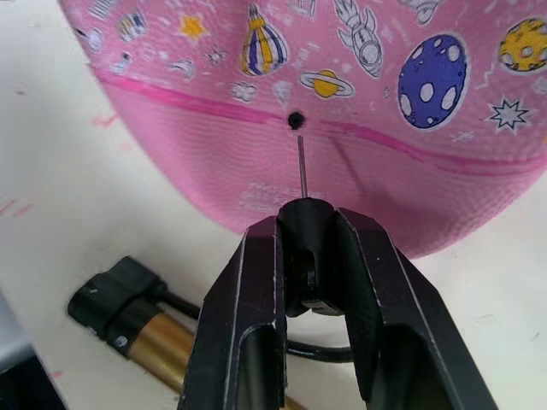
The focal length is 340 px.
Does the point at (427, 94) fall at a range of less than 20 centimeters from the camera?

Yes

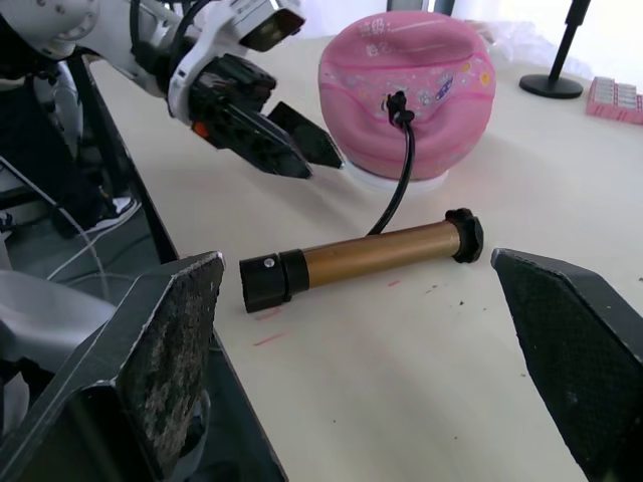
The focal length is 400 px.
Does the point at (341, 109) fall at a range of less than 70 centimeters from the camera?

Yes

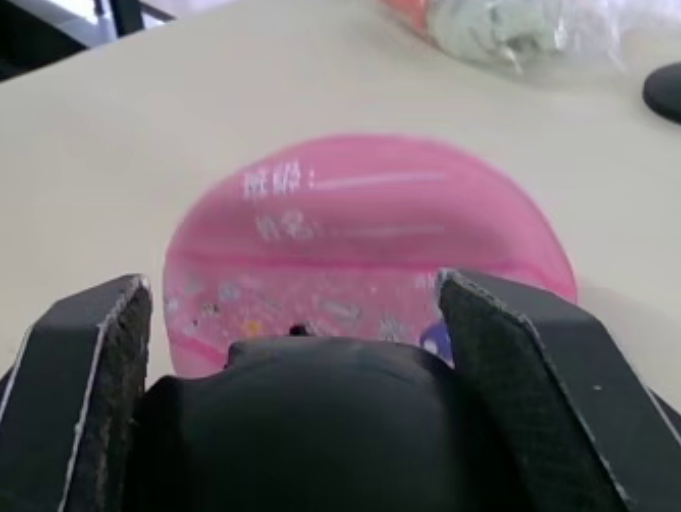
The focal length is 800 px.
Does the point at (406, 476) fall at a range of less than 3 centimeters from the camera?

No

